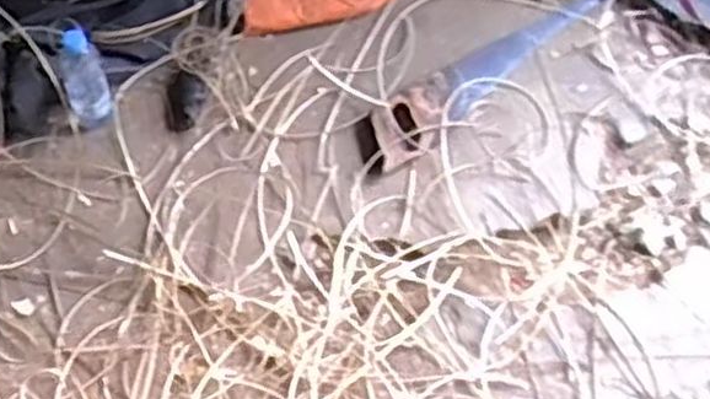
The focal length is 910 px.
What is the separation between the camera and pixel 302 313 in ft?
4.565

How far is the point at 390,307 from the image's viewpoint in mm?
1424

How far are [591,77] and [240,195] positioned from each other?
0.616m

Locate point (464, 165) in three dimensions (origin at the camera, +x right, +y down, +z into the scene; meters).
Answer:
(0.167, -0.055, 1.501)

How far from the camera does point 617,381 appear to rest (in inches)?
56.18

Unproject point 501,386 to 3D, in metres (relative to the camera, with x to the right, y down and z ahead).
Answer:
(0.204, 0.270, 1.399)

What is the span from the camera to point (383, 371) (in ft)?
4.496

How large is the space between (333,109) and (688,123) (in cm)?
56.4

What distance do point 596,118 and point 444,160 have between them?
10.23 inches

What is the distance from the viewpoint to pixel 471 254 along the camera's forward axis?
146.9 cm

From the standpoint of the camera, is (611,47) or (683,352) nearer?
(683,352)

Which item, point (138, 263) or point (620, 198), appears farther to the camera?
point (620, 198)

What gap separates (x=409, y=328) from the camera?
4.622 ft

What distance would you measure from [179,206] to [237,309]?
0.196 m

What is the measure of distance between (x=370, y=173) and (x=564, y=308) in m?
0.351

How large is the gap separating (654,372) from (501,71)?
51.8 cm

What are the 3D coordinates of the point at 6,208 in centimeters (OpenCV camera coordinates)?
(-55.9, 1.5, 139.8)

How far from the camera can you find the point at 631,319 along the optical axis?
4.803 feet

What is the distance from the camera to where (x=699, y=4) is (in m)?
1.616

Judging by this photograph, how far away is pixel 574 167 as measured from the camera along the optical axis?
1.551 metres
